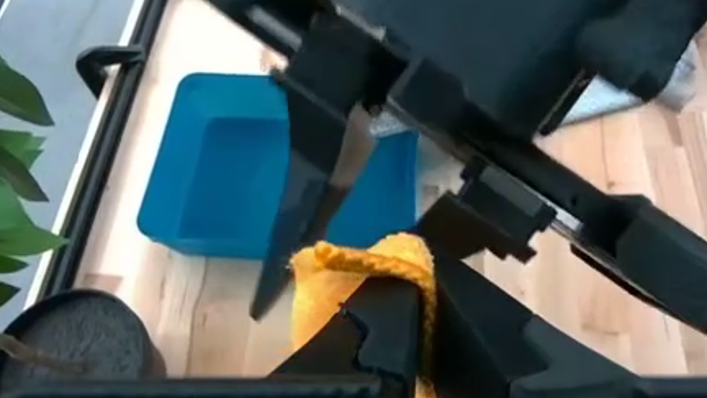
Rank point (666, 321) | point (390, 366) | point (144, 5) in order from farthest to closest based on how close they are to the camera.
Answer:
point (144, 5), point (666, 321), point (390, 366)

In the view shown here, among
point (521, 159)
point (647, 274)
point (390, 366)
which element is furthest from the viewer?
point (521, 159)

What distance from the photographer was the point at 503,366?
6.1 cm

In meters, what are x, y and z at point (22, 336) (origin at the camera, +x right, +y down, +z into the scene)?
(-0.259, 0.107, 0.425)

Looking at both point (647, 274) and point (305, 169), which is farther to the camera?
point (305, 169)

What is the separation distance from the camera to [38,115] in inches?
8.05

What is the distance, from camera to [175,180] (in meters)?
0.547

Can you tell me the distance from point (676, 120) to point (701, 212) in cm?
11.2

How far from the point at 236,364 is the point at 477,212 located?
15.97 inches

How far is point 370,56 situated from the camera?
0.148 m

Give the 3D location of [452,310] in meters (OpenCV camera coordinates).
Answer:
(0.015, 0.016, 0.079)

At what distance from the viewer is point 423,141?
57.8 cm

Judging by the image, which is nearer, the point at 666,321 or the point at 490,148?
the point at 490,148

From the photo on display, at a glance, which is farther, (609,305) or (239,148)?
(239,148)

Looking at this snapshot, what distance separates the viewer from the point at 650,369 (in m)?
0.465

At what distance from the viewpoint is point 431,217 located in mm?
147

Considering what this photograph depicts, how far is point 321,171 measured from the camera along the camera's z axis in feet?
0.509

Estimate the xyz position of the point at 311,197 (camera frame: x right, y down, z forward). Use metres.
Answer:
(-0.012, -0.001, 0.157)

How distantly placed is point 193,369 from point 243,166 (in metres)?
0.211

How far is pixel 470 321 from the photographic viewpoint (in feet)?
0.238

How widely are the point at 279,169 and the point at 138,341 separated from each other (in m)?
0.229

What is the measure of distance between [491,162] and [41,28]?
2099mm
